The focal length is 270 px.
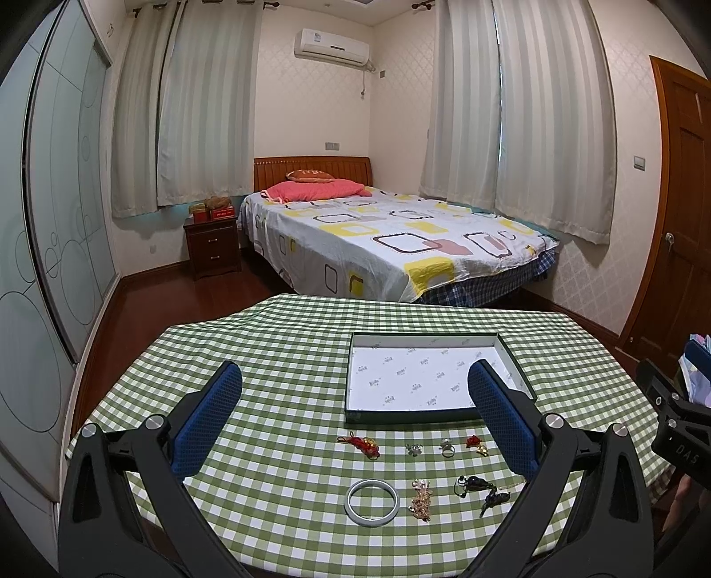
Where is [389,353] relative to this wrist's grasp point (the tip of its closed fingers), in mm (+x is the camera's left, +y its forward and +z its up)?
(-69, 420, -102)

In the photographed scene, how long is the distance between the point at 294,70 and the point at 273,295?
90.28 inches

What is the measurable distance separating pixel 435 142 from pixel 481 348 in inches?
81.83

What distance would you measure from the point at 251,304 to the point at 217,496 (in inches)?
62.51

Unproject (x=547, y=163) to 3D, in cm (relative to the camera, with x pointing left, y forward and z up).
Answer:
(-126.7, 134.6, 81.3)

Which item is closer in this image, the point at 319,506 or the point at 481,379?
the point at 481,379

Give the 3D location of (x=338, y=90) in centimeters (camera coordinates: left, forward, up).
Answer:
(19.3, 247.1, 217.2)

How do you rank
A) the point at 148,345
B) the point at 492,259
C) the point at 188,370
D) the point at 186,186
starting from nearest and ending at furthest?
the point at 188,370 → the point at 492,259 → the point at 148,345 → the point at 186,186

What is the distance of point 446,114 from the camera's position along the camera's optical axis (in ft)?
6.270

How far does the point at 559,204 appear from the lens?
1.379m

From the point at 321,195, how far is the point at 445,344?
6.348 feet

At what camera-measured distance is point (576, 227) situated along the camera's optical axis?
1340 mm

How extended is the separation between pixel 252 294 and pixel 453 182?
180.3 centimetres

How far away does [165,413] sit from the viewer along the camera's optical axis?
0.354m

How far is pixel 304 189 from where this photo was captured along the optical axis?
2194mm

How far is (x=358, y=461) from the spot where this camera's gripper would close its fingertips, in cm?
28.5

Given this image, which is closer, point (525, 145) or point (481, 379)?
point (481, 379)

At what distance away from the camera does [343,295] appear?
1.081m

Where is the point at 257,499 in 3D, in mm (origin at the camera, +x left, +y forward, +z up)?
(126, 256, -271)

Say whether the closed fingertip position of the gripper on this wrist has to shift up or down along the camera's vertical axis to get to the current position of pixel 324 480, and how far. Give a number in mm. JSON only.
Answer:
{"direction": "down", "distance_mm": 221}

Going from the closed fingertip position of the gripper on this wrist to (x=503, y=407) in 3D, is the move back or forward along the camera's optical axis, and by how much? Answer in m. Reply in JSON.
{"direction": "back", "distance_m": 0.053}

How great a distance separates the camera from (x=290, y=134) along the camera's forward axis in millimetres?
2415

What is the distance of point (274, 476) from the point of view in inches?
11.52

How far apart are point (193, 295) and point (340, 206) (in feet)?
4.168

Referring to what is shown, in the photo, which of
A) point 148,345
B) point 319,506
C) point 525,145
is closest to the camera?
point 319,506

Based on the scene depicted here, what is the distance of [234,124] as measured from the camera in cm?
195.4
